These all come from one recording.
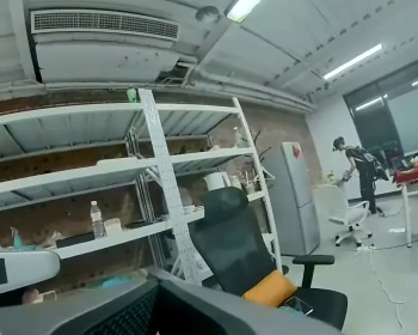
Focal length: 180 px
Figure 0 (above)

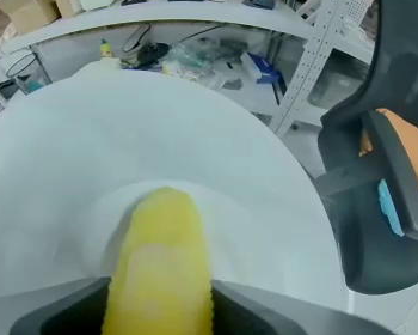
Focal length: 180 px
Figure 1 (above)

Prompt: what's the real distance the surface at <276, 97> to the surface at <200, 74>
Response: From the surface at <276, 97> to the surface at <200, 74> it is 43.2 centimetres.

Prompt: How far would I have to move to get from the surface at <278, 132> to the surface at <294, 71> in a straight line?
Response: The segment joining the surface at <278, 132> and the surface at <294, 71> has a length of 50.0 centimetres.

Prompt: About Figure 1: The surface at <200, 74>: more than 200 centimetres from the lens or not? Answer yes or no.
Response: No.

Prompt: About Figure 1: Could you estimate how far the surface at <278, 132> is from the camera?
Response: The distance from the camera to the surface at <278, 132> is 104.4 centimetres.

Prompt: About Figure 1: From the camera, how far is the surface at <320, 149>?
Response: The depth of the surface at <320, 149> is 55.2 centimetres.

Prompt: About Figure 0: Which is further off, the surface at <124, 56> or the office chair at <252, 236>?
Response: From the camera's viewpoint, the farther of the surface at <124, 56> and the office chair at <252, 236> is the surface at <124, 56>.

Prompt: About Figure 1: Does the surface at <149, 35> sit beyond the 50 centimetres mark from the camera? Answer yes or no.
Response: Yes.

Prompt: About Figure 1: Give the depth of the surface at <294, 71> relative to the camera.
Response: Measured from the camera, the surface at <294, 71> is 117.1 centimetres away.

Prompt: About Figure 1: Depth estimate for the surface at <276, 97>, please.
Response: From where the picture was taken, the surface at <276, 97> is about 100.3 centimetres away.

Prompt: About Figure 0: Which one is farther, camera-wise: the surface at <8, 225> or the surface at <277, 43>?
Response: Of the surface at <8, 225> and the surface at <277, 43>, the one with the larger depth is the surface at <277, 43>.

